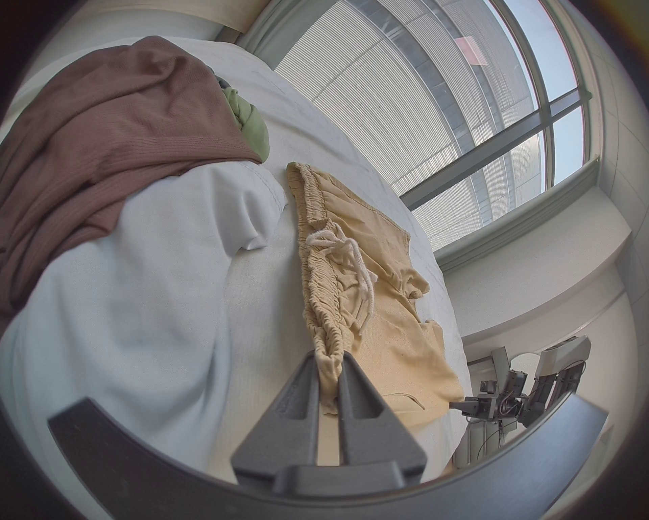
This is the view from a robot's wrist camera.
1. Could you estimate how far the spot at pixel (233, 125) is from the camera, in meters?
0.152
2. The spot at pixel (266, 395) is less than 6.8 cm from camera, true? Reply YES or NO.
NO
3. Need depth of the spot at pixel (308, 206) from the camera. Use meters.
0.200
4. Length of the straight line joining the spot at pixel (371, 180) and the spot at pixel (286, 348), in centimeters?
70.5
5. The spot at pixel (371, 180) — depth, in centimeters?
67.0
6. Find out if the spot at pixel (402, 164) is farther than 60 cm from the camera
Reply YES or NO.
YES
